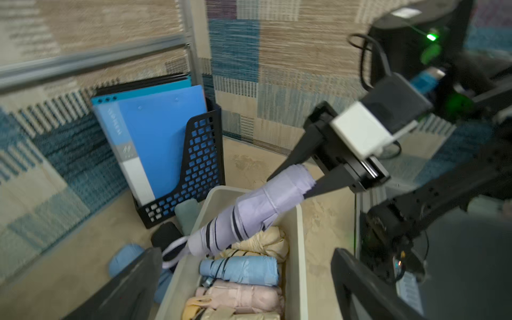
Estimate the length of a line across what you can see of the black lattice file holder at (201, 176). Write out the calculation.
True span ≈ 30.8 cm
Edge pixels: (156, 224), (221, 130)
Apparent span = √((221 − 156)² + (224 − 130)²) = 114 px
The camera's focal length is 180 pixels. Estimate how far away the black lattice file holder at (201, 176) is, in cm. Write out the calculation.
Distance from the camera = focal length × true span ÷ apparent span = 180 × 30.8 ÷ 114 = 48.6 cm
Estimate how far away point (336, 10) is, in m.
0.48
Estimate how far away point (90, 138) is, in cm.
51.3
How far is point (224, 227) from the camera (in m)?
0.19
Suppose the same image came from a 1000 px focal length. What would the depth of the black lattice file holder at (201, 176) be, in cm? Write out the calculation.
Distance from the camera = focal length × true span ÷ apparent span = 1000 × 30.8 ÷ 114 = 270.2 cm
